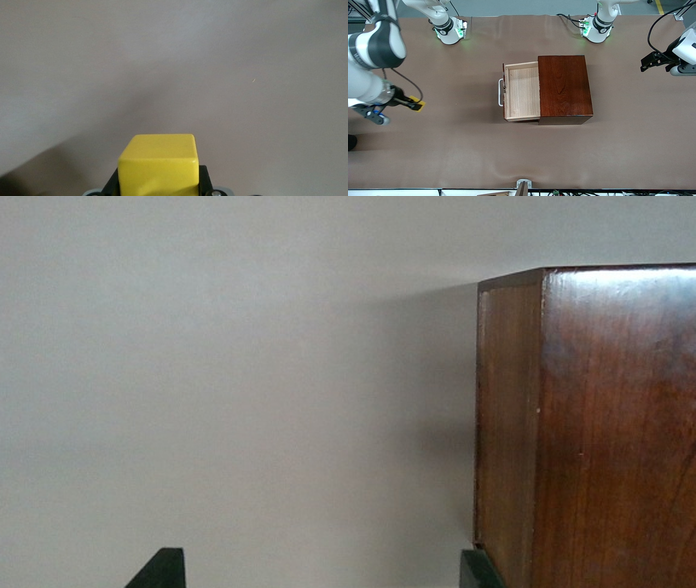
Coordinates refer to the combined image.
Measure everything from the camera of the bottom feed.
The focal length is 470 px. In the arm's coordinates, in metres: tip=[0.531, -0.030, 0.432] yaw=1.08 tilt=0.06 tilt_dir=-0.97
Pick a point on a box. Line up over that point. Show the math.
Box: at (614, 453)
Going straight down, the gripper lands at: (354, 396)
Error right in the picture ≈ 0.220 m
Error up in the picture ≈ -0.021 m
Picture right, in the arm's axes = (cos(yaw), sin(yaw)) = (cos(1.08), sin(1.08)) = (0.471, 0.882)
Picture up, in the arm's axes = (-sin(yaw), cos(yaw)) = (-0.882, 0.471)
Move = error right * picture right + error up * picture up = 0.220 * (0.471, 0.882) + (-0.021) * (-0.882, 0.471) = (0.122, 0.184) m
New position = tip + move = (0.531, -0.030) + (0.122, 0.184) = (0.653, 0.154) m
Distance to move = sqrt(0.122^2 + 0.184^2) = 0.221 m
Lined up before moving (within 0.02 m)? 0.221 >= 0.02, so no
